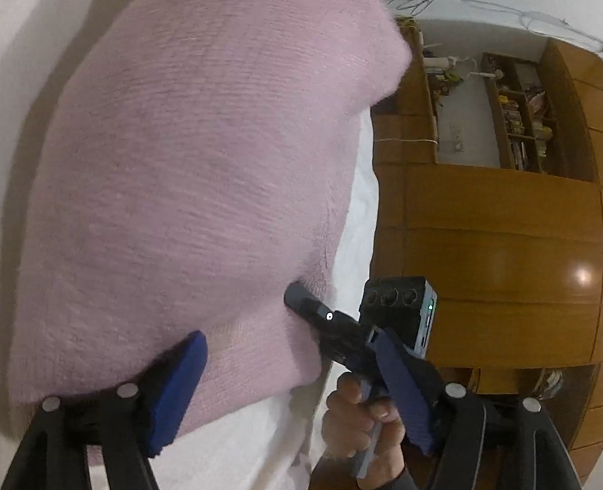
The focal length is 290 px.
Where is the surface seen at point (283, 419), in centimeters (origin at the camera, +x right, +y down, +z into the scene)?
(-1.5, 15.3, 22.0)

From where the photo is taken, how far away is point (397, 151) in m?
1.518

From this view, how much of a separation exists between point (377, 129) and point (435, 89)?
98.5 cm

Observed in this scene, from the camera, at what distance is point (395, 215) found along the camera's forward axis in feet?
4.910

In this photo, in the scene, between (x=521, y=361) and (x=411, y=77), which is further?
(x=411, y=77)

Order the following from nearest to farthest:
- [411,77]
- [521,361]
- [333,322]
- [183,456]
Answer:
[183,456], [333,322], [521,361], [411,77]

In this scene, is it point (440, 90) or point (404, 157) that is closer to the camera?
point (404, 157)

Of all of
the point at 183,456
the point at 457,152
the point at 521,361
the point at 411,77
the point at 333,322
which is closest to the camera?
the point at 183,456

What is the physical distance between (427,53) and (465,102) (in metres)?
0.546

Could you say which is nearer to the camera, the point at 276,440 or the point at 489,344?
the point at 276,440

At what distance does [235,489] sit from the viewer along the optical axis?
148 mm

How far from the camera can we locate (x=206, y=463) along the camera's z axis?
0.126 metres

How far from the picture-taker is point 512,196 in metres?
1.254

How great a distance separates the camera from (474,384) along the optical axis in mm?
1392

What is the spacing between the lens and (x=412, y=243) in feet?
4.760

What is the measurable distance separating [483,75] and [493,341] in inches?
77.50

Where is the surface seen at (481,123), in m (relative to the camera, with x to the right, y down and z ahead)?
(1.448, -0.995, 1.833)

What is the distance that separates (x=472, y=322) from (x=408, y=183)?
82.8cm

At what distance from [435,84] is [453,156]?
0.648 metres

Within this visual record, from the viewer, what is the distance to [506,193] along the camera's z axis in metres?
1.268

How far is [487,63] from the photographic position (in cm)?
162.2

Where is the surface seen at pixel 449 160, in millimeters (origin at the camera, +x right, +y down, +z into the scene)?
(1129, -656, 1915)

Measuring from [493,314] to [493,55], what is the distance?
206.9 cm
